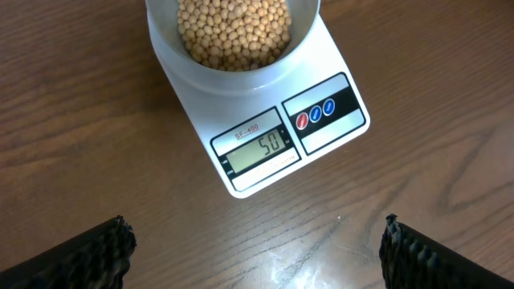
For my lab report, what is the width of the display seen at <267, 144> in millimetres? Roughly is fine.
19
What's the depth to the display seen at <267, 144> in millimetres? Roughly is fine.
238
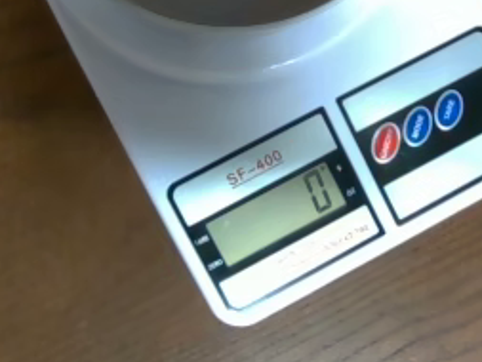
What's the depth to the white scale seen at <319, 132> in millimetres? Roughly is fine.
237
